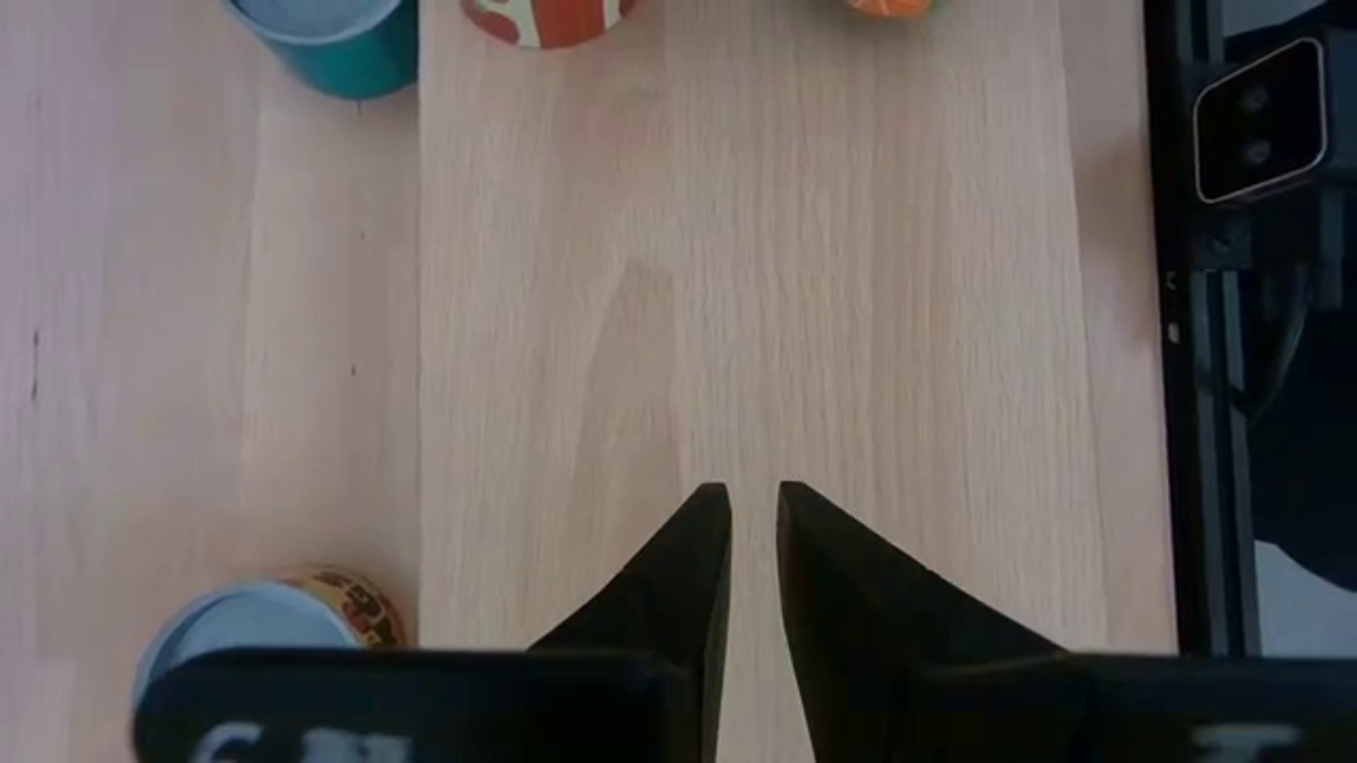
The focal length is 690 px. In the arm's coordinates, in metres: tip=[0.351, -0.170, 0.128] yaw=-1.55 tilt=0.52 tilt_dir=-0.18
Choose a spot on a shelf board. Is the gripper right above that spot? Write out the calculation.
Shelf board: at (741, 253)
Going straight down, the gripper lands at: (686, 506)
Error right in the image ≈ 0.015 m
Error up in the image ≈ 0.072 m
Image right, in the arm's axes = (cos(yaw), sin(yaw)) = (cos(-1.55), sin(-1.55)) = (0.021, -1.000)
Image up, in the arm's axes = (-sin(yaw), cos(yaw)) = (1.000, 0.021)
Move = error right * image right + error up * image up = 0.015 * (0.021, -1.000) + 0.072 * (1.000, 0.021) = (0.072, -0.013) m
Goal = tip + move = (0.351, -0.170) + (0.072, -0.013) = (0.423, -0.183) m
Length of the move = sqrt(0.072^2 + (-0.013)^2) = 0.073 m
Lined up (within 0.02 m)? 0.073 >= 0.02, so no
